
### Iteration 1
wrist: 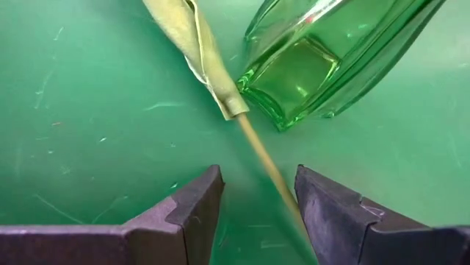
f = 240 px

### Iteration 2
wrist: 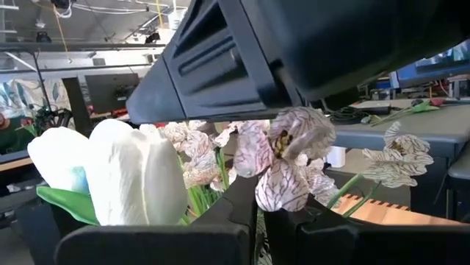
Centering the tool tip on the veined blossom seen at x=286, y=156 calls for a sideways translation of 7 mm to the right.
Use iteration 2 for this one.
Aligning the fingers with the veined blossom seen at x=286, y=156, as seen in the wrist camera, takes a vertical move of 21 mm up.
